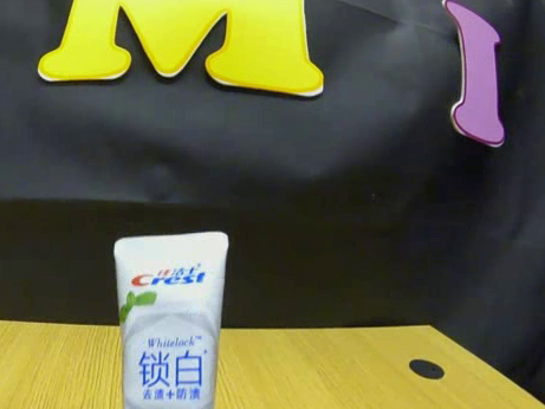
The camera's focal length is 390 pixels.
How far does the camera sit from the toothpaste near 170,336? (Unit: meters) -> 0.102 meters
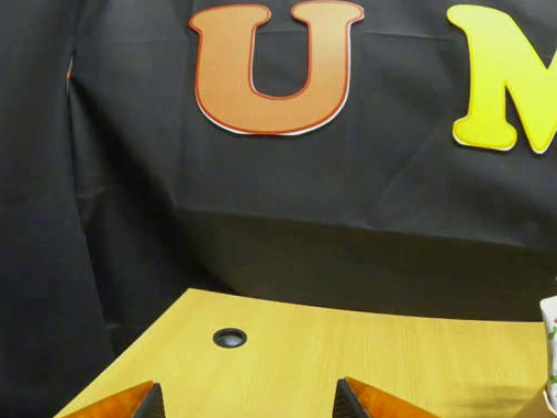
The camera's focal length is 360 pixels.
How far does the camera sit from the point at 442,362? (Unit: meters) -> 0.464 meters
